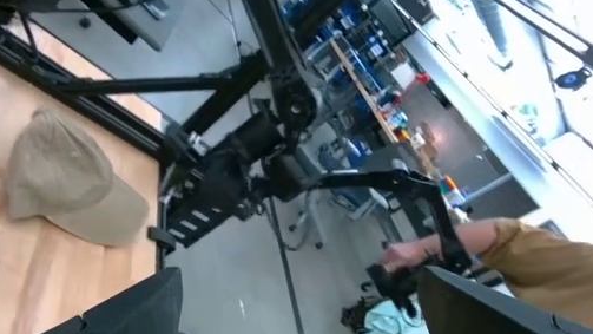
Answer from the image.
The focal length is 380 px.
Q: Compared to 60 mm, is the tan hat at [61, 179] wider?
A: yes
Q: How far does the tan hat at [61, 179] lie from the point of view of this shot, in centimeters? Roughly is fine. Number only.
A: 51
